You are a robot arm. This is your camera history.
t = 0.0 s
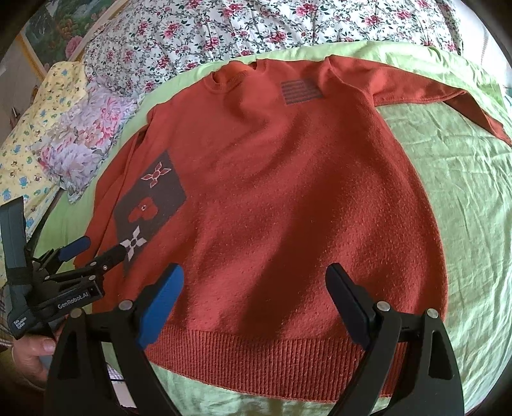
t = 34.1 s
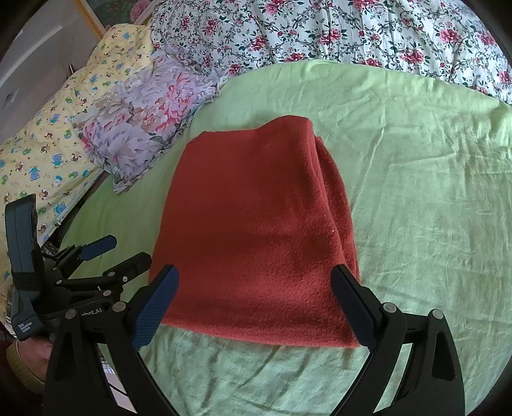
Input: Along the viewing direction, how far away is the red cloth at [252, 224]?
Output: I'd estimate 192 millimeters.
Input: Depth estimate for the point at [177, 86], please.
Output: 412 millimeters or so.
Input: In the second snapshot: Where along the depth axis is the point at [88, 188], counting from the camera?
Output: Estimated at 405 millimeters.
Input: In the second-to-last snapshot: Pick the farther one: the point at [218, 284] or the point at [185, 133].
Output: That's the point at [185, 133].
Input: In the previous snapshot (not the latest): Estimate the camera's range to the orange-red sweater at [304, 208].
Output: 204 millimeters, roughly.
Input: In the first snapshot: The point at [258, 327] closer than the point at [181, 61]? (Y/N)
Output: Y
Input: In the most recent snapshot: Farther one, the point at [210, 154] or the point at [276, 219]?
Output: It would be the point at [210, 154].
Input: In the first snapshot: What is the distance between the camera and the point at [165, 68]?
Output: That's 452 millimeters.
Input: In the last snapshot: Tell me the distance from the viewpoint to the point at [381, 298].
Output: 142 millimeters or so.
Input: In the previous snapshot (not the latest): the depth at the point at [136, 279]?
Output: Roughly 224 millimeters from the viewpoint.
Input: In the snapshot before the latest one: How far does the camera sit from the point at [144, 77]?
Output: Its depth is about 461 millimeters.
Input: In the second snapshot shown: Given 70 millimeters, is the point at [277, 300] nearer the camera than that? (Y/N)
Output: N
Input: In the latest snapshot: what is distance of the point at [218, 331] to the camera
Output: 159 millimeters from the camera.
